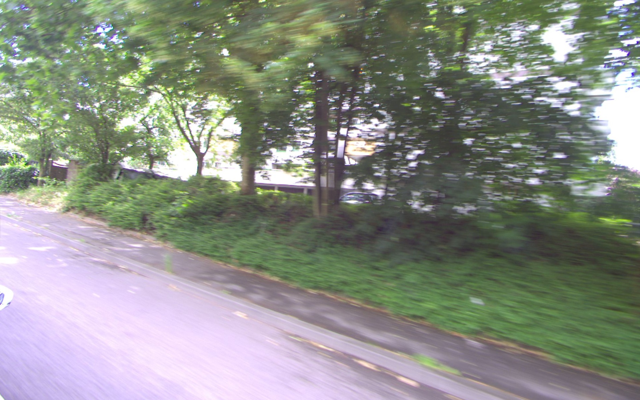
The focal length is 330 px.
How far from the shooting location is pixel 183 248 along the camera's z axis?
7.99 m

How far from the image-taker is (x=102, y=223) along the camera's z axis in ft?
34.6

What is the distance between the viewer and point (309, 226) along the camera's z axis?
7459 millimetres

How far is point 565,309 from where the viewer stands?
451cm

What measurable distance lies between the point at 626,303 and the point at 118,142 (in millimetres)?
14021

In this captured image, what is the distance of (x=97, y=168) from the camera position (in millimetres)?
11918

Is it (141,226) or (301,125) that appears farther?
(141,226)

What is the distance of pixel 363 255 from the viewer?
677 cm

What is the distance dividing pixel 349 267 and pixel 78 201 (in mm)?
10079

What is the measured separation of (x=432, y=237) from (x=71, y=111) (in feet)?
30.7

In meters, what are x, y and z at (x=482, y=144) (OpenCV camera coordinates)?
(3.41, -1.31, 6.97)

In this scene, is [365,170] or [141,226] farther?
[141,226]

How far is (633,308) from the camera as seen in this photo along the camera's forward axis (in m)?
4.52

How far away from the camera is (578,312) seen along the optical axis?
4426 mm

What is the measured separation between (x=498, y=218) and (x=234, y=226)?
6.26 metres

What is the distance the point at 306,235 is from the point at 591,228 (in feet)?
19.0

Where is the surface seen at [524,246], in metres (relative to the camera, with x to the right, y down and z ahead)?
(3.68, 0.66, 5.95)

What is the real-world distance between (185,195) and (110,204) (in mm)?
2721

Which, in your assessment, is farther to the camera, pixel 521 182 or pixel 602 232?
pixel 521 182

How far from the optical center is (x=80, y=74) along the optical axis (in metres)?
5.69

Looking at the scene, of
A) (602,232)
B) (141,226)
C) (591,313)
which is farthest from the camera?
(141,226)

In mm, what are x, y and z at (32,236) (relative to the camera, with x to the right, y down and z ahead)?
(-6860, 638, 7796)

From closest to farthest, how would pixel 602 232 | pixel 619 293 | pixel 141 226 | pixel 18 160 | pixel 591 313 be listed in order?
pixel 591 313
pixel 619 293
pixel 602 232
pixel 141 226
pixel 18 160
